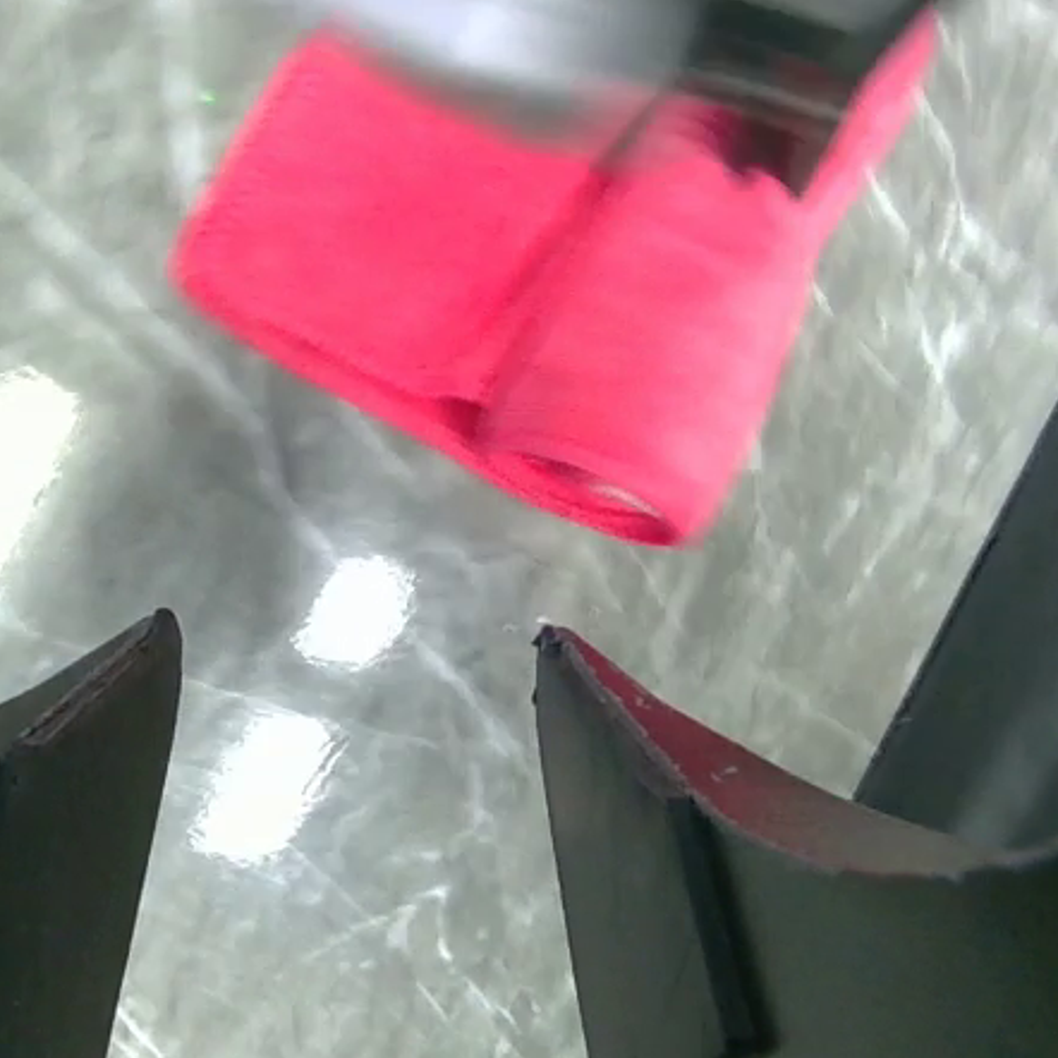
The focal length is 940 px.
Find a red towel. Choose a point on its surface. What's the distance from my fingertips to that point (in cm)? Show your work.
Where the fingertips would meet: at (356, 644), depth: about 14.9 cm
Red towel: at (558, 321), depth: about 23.1 cm
Forward = object depth - fingertip depth = 23.1 - 14.9 = 8.2 cm
Right of the fingertips: about 4.6 cm
Down from the fingertips: about -7.0 cm
Total distance = sqrt(forward^2 + right^2 + down^2) = sqrt(8.2^2 + 4.6^2 + (-7.0)^2) = 11.7 cm
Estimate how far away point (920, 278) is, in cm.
29.3
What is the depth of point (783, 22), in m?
0.13
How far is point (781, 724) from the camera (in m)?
0.30
